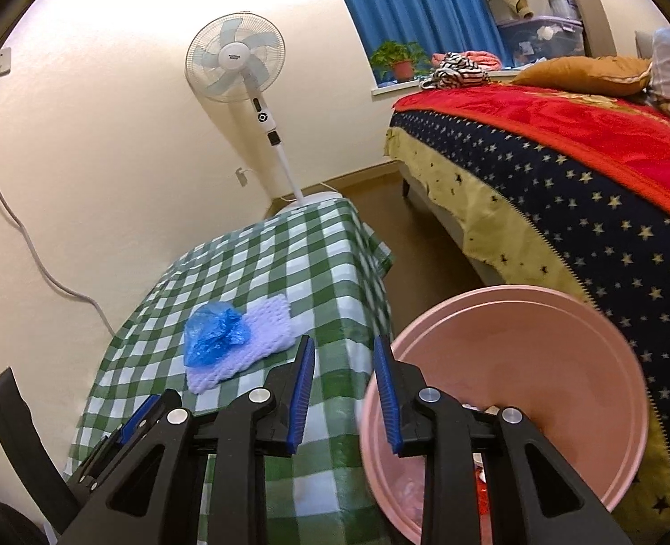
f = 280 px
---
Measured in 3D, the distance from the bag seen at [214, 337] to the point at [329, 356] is 127 mm.
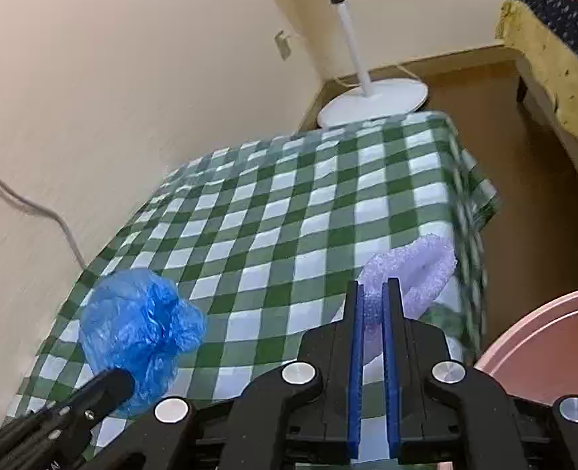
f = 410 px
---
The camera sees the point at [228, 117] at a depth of 935 mm.
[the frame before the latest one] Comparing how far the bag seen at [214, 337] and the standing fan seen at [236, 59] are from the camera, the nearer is the bag.
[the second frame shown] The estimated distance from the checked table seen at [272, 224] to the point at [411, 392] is 392 mm.
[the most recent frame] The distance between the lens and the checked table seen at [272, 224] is 465 mm.
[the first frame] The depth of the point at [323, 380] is 215 mm.
